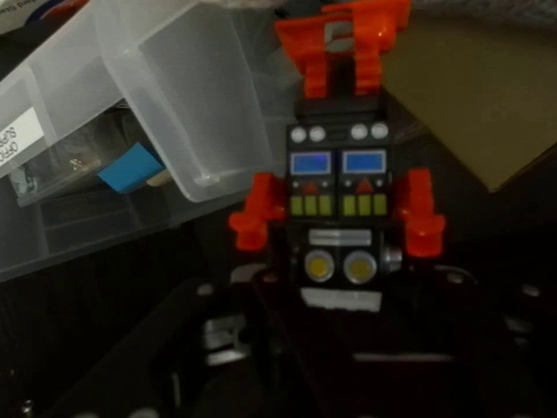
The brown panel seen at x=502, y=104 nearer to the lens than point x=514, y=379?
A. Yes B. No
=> B.
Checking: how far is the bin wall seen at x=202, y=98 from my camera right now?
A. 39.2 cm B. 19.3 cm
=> B.
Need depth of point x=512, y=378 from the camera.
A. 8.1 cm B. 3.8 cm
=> A.
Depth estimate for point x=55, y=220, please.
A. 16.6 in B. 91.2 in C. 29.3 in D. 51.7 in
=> A.
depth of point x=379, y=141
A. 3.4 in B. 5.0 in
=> B.
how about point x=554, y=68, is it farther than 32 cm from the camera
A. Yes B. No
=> B.
